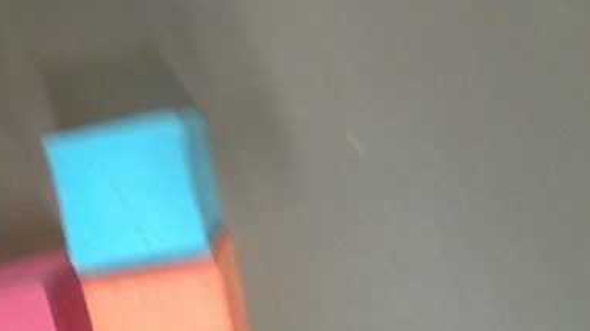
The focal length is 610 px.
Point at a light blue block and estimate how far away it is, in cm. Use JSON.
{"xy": [135, 180], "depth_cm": 25.3}
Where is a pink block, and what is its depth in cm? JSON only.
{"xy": [10, 325], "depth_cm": 27.1}
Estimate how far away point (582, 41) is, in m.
0.282
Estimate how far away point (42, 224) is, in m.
0.327
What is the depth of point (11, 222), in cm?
32.9
